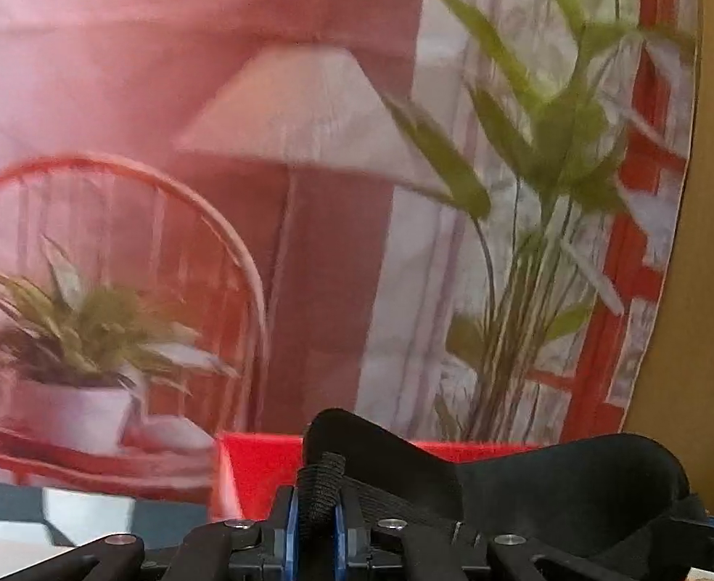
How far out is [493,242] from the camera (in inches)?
23.40

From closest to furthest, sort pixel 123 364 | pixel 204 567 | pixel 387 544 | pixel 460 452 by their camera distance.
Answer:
pixel 204 567, pixel 387 544, pixel 460 452, pixel 123 364

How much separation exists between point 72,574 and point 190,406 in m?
0.539

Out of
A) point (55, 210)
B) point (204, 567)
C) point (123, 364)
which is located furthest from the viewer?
point (123, 364)

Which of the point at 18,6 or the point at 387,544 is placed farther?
the point at 18,6

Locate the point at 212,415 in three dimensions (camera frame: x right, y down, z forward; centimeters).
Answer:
(-16.5, 14.1, 59.4)

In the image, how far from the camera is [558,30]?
0.538 meters

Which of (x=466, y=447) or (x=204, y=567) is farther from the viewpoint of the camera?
(x=466, y=447)

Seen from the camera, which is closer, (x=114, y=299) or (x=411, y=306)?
(x=114, y=299)

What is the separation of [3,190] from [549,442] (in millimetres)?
731

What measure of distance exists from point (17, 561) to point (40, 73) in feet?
1.547

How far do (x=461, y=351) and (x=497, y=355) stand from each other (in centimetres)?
4.6

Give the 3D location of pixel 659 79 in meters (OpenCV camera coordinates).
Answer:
(0.381, -0.277, 0.571)

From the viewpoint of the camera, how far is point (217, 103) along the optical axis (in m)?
0.505

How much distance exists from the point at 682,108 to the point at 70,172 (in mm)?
727

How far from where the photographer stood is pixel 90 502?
1.491 feet

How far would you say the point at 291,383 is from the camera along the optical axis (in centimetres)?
60.3

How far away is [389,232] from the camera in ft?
1.877

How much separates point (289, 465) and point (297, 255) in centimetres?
24.0

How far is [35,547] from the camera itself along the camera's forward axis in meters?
0.371

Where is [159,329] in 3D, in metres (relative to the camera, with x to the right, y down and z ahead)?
(-0.211, 0.039, 0.555)

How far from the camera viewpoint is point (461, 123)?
552mm

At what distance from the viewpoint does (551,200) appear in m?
0.590
